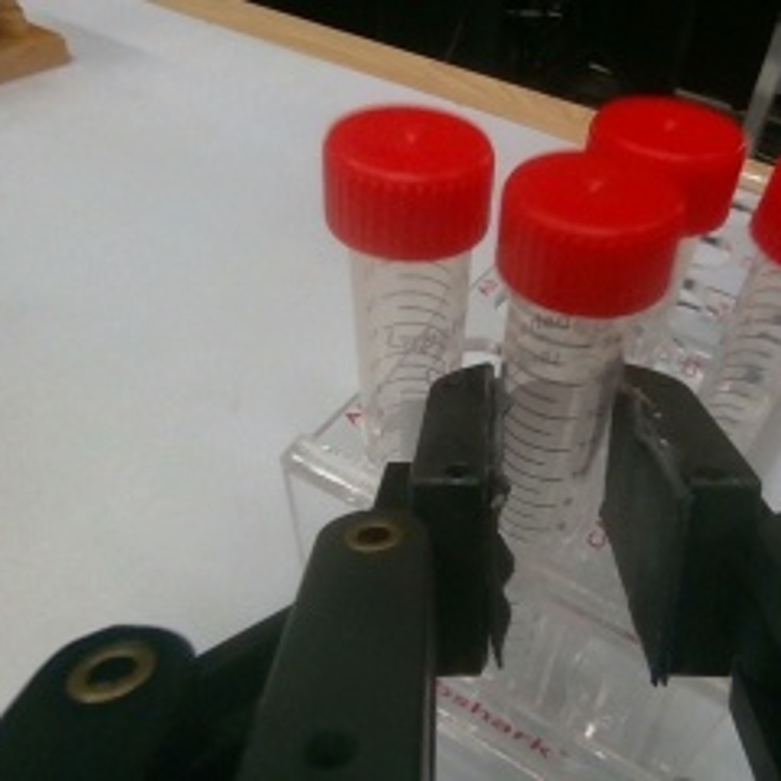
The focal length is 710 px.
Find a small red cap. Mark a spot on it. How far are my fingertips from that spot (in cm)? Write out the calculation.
Where the fingertips would meet: at (539, 430), depth ~ 11.2 cm
Small red cap: at (405, 154), depth ~ 8.1 cm
Forward = object depth - fingertip depth = 8.1 - 11.2 = -3.1 cm
Right of the fingertips ~ -1.8 cm
Down from the fingertips ~ -3.3 cm
Total distance = sqrt(forward**2 + right**2 + down**2) = sqrt((-3.1)**2 + (-1.8)**2 + (-3.3)**2) = 4.9 cm
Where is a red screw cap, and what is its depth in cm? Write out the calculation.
Location: (593, 216)
Opposite edges: (501, 214), (672, 257)
Size in pixels = sqrt((672 - 501)**2 + (257 - 214)**2) = 176 px
Real size ~ 1.6 cm
Depth = focal length * real size / size in pixels = 710 * 1.6 / 176 = 6.5 cm
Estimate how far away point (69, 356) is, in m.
0.23
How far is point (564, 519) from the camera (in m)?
0.09
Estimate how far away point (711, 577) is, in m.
0.07
